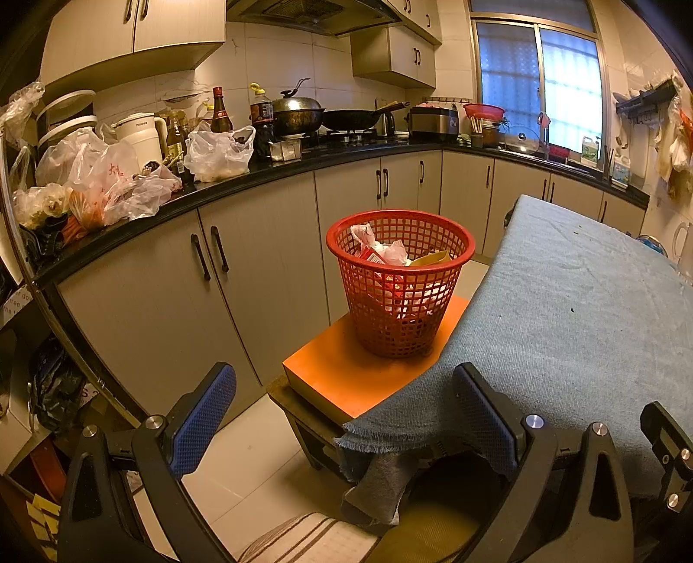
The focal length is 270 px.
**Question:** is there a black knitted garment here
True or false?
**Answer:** False

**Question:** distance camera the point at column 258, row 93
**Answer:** 676 mm from the camera.

